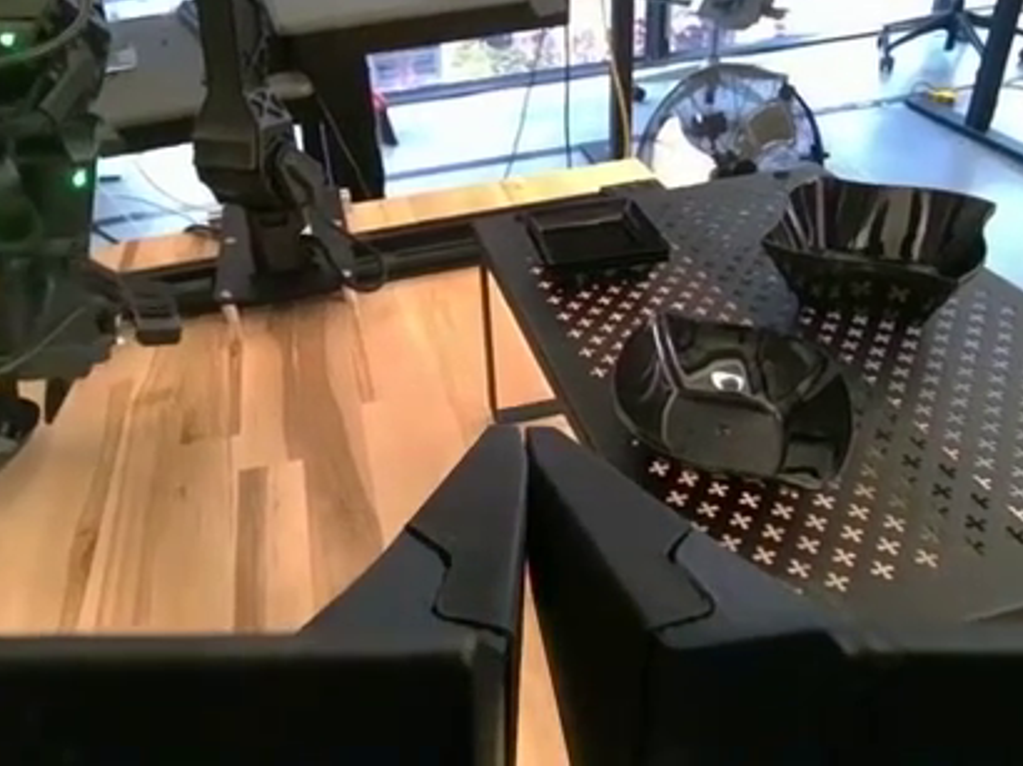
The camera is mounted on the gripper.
Looking at the glossy plate at pixel (734, 402), how wide is it? Answer in cm. Roughly is fine. Don't use digits.
nine centimetres
What's the range from the camera to the glossy plate at pixel (734, 402)? Answer in cm. Roughly is fine. Don't use digits.
thirty centimetres
